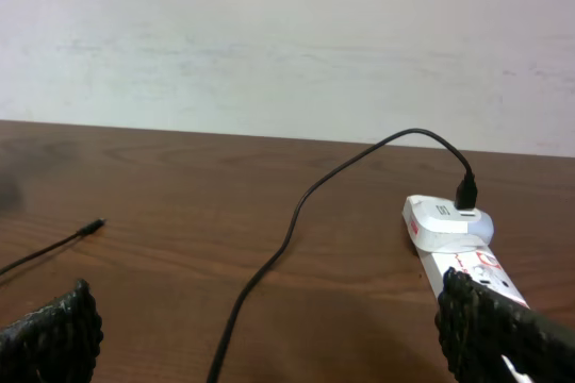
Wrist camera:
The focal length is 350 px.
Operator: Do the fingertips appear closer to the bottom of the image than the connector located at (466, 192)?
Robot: yes
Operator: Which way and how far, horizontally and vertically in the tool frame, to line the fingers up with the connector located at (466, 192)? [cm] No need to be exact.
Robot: right by 19 cm, then down by 6 cm
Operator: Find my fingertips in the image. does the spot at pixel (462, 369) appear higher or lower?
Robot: lower
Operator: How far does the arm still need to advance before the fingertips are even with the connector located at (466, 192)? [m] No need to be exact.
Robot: 0.22 m
